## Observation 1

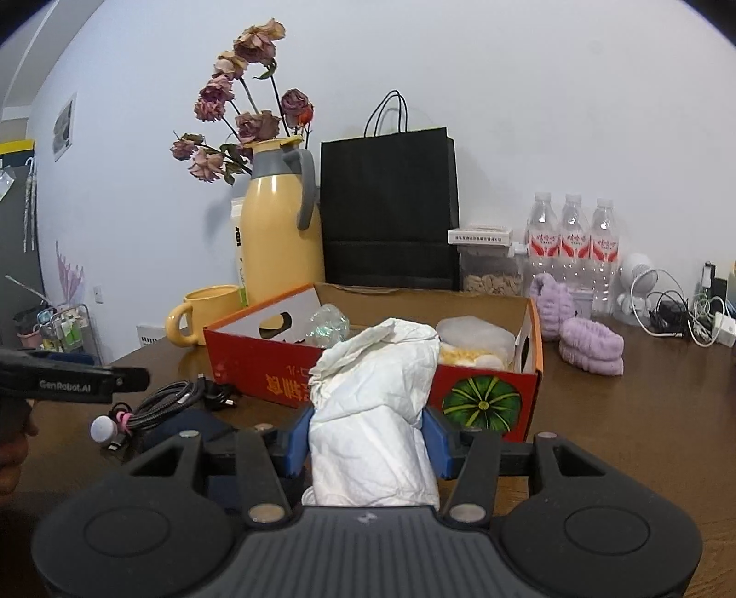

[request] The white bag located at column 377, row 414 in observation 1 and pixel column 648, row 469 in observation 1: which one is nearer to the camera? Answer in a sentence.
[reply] The white bag located at column 377, row 414 in observation 1 is closer to the camera.
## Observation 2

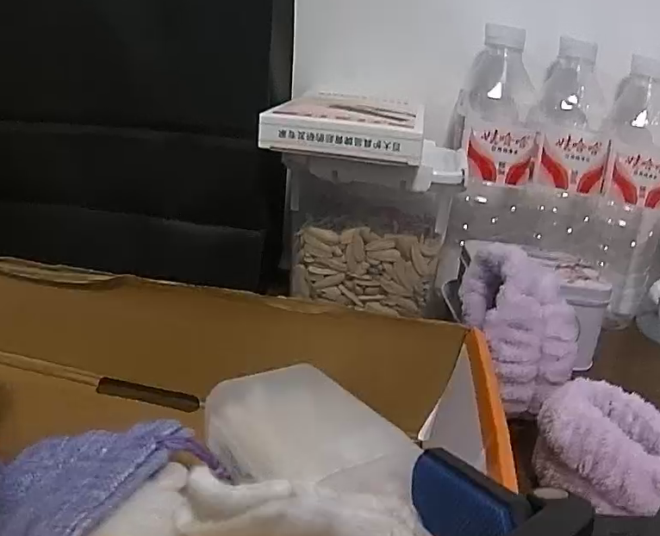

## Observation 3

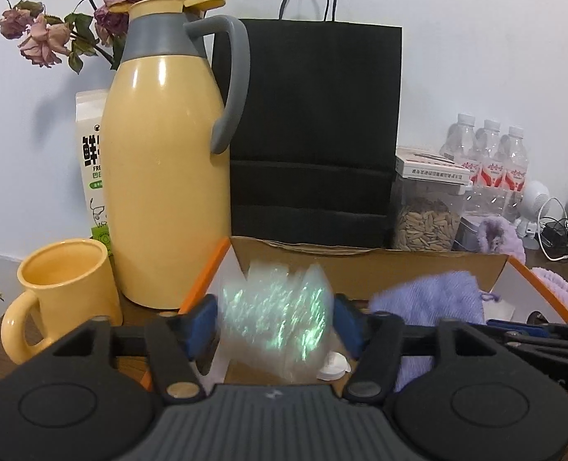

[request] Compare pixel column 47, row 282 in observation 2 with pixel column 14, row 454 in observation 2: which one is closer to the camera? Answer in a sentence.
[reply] It looks like pixel column 14, row 454 in observation 2 is nearer.
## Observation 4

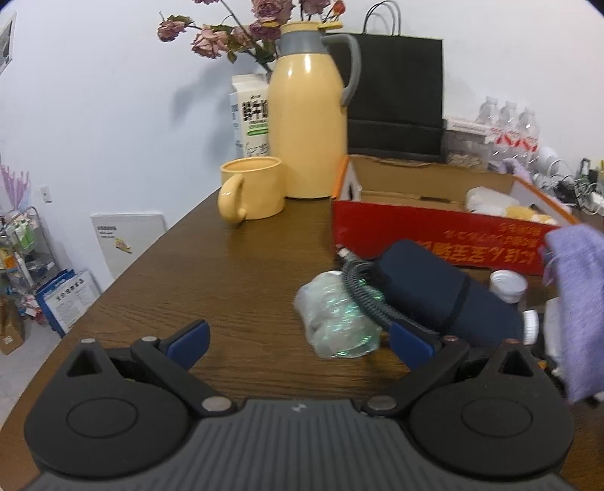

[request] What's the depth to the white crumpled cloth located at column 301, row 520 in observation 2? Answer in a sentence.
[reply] It's roughly 15.6 cm from the lens.
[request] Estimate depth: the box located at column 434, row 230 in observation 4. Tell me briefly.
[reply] About 26.0 cm from the camera.
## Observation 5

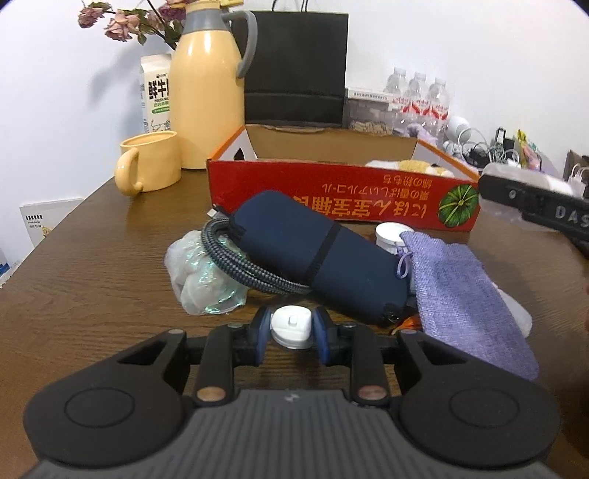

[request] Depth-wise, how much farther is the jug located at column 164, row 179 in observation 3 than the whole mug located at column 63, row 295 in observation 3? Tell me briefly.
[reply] Just about 5.3 cm.
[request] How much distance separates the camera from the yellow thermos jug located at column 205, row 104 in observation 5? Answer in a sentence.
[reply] The camera is 38.6 cm from the yellow thermos jug located at column 205, row 104 in observation 5.
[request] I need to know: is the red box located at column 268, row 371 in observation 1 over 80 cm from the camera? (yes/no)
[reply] no
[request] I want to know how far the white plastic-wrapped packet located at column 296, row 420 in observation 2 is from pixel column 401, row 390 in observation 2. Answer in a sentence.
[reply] The distance is about 7.2 cm.
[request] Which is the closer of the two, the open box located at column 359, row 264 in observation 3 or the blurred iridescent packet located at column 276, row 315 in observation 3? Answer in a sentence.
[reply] That would be the blurred iridescent packet.
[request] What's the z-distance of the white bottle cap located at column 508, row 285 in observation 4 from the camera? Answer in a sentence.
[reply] I'd say 22.2 cm.
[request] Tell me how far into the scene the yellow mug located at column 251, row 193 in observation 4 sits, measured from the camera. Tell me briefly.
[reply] Around 38.7 cm.
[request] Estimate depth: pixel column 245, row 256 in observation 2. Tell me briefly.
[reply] 43.8 cm, roughly.
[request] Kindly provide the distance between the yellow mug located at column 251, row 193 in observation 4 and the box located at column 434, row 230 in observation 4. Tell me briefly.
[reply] Around 24.8 cm, point to point.
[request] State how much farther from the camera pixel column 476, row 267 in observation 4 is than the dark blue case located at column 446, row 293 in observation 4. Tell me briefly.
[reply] Roughly 9.8 cm farther from the camera.
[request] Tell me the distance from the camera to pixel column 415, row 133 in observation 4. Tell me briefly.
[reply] Looks like 51.9 cm.
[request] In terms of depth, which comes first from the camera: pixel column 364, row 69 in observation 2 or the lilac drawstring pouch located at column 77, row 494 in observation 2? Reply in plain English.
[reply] Closer: the lilac drawstring pouch located at column 77, row 494 in observation 2
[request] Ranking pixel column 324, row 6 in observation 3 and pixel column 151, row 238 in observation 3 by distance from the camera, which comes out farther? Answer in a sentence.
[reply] The more distant is pixel column 324, row 6 in observation 3.
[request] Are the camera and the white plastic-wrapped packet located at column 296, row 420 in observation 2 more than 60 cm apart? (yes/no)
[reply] no
